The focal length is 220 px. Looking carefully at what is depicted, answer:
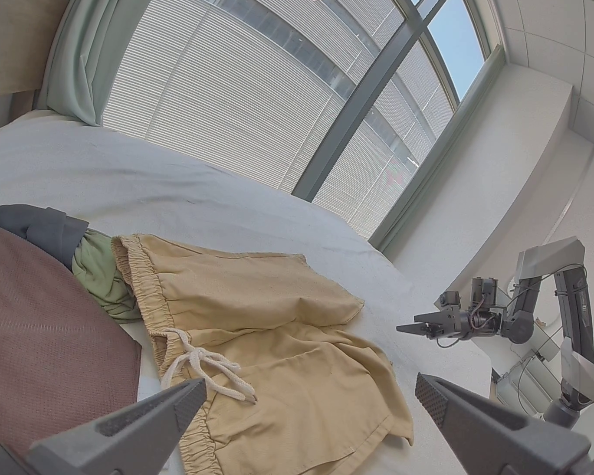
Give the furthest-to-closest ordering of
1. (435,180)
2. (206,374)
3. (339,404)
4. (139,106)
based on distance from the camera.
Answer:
(435,180) > (139,106) > (339,404) > (206,374)

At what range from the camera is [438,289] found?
5.910 ft

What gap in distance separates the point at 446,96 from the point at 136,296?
268.6 cm

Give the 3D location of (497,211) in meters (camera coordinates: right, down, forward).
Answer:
(1.742, -0.287, 1.553)

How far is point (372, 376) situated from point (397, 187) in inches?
78.78

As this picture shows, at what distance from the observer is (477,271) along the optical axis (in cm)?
201.4

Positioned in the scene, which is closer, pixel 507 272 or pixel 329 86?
pixel 329 86

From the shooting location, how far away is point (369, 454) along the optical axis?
0.593 feet

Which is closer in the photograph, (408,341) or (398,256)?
(408,341)

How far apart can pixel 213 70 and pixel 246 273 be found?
1109 millimetres

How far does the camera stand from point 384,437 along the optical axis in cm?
20.7

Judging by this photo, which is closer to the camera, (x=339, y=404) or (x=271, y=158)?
(x=339, y=404)

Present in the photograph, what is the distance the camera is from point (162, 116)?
956 millimetres

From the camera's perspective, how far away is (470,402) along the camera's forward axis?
0.049 metres

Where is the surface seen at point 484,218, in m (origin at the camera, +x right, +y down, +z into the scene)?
(1.653, -0.221, 1.625)

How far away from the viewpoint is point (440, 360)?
532mm

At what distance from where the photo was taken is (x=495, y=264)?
6.277ft

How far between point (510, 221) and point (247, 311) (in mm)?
2808

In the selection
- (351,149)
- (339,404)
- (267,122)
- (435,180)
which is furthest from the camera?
(435,180)

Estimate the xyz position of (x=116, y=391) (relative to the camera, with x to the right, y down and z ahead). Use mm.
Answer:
(-156, 123, 131)

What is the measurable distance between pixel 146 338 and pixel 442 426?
0.279 meters

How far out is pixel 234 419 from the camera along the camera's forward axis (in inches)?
6.63

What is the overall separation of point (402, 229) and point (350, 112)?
1260 millimetres
